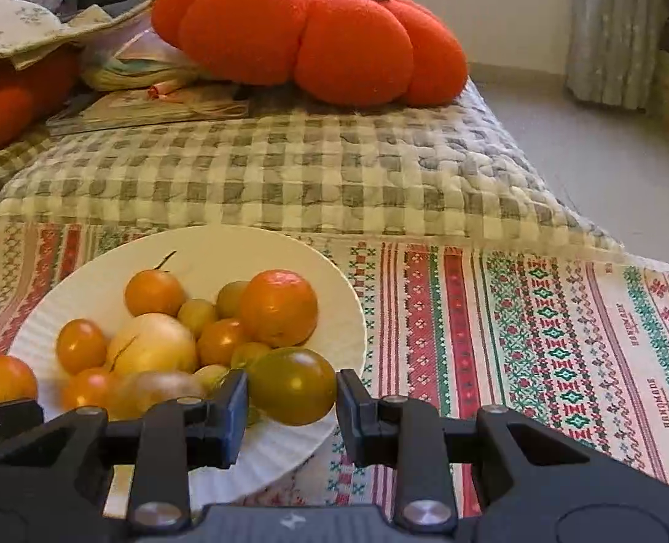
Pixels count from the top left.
From the lens, the olive-green tomato at (292, 386) is about 5.3in away.
From the lens, point (236, 346) is about 9.7in away.
From the lens, point (134, 330) is about 9.3in away.
From the lens, point (530, 256) is about 13.2in away.
From the lens, point (90, 421) is about 3.1in away.
From the lens, point (141, 494) is about 2.3in away.
Of point (518, 428) and point (257, 204), the one in front from the camera's view is point (518, 428).
The 3D distance between the olive-green tomato at (292, 386) and point (518, 428) comes to 2.8in.
